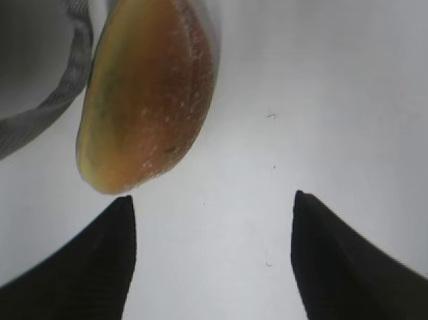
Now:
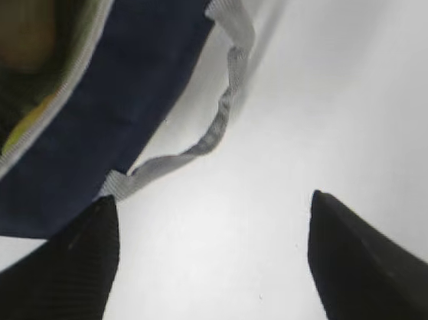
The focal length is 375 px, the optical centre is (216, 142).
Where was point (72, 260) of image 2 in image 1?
on the gripper
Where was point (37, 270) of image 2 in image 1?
on the gripper
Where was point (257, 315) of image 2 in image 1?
[266, 279]
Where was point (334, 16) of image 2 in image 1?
out of view
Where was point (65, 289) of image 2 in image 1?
on the gripper
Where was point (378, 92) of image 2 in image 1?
out of view
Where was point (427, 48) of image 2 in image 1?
out of view
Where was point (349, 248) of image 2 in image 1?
on the gripper
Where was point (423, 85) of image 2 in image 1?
out of view
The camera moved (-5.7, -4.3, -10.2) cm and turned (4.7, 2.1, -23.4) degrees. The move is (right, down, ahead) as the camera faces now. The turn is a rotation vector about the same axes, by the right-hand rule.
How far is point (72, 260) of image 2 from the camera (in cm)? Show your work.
Match in image 1: it moves with the camera, so can't triangulate
Depth by eye ≈ 8.5 cm
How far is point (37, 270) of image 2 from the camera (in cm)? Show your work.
Match in image 1: it moves with the camera, so can't triangulate
Depth by eye ≈ 7.7 cm
